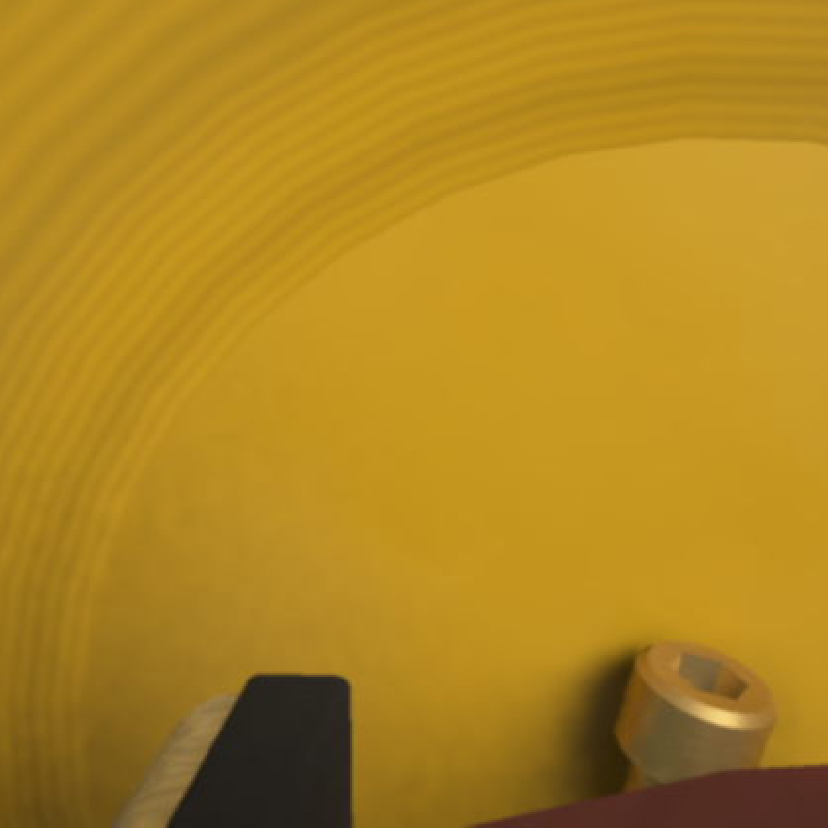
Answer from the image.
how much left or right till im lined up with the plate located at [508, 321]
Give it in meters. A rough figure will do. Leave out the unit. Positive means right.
-0.01
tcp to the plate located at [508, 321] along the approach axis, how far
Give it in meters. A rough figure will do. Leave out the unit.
0.03
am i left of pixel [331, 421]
nope
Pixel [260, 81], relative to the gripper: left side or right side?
left
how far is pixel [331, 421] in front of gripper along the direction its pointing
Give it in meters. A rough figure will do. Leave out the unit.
0.03
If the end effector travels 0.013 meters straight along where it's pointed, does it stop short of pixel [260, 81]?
yep
